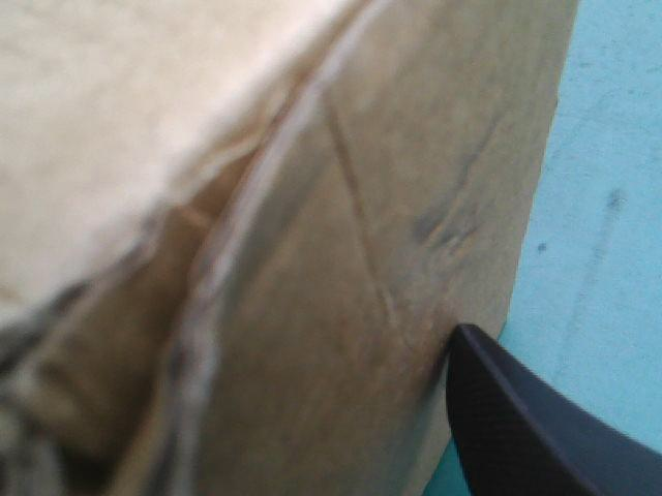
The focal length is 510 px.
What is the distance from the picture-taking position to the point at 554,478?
0.069 m

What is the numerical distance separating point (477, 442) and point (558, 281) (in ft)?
0.422

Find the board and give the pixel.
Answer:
(341, 259)

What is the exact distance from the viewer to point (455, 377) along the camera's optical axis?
0.114 m

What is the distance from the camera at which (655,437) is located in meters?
0.180

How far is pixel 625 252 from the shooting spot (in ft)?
0.687

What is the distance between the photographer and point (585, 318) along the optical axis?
0.663 feet

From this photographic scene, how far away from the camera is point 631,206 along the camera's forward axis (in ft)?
0.712

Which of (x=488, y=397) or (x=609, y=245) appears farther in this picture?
(x=609, y=245)

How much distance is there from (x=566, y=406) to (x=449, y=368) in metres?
0.036

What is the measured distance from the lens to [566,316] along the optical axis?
0.670ft

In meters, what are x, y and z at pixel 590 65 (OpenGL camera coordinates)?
(0.127, 0.077, -0.251)

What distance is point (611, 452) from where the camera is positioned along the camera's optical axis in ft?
0.232

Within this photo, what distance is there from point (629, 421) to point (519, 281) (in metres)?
0.062

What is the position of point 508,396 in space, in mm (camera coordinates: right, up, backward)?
(30, -29, -87)

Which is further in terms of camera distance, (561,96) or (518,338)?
(561,96)

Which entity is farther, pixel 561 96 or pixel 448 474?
pixel 561 96
